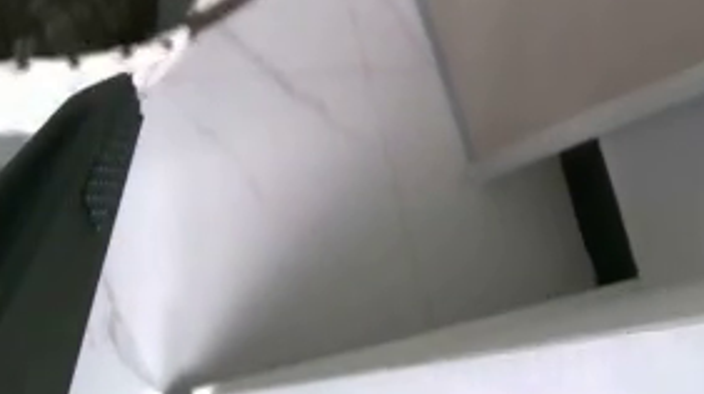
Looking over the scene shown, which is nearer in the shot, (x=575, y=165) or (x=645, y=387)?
(x=645, y=387)

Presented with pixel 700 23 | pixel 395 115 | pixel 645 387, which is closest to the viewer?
pixel 645 387

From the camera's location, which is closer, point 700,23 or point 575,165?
point 700,23

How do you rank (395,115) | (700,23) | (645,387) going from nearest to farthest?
(645,387) < (700,23) < (395,115)

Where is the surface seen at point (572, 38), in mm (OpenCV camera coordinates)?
(324, -232, 1154)

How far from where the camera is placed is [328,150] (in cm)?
118.6

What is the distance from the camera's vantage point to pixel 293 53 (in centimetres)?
118.7

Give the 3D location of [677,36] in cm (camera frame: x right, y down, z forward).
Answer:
(43.3, -21.3, 103.9)

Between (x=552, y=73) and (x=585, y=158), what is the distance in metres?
0.184

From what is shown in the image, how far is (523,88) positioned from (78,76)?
2.734ft

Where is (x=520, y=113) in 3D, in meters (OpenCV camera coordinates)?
(0.263, -0.131, 1.242)

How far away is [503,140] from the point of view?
127.7 cm

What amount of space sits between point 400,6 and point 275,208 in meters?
0.429

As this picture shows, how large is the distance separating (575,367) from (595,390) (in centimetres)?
1.6

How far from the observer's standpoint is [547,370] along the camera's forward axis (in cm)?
49.4

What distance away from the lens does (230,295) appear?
1.064 m

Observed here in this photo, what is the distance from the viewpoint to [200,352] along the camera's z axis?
1030 mm

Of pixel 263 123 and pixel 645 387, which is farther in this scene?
pixel 263 123

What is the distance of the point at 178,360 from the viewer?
1.014 meters

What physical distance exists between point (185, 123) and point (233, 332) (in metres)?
0.280

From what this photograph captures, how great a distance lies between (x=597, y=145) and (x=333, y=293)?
1.560 ft

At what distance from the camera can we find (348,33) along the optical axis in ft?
4.099

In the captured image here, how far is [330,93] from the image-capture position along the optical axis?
1210mm
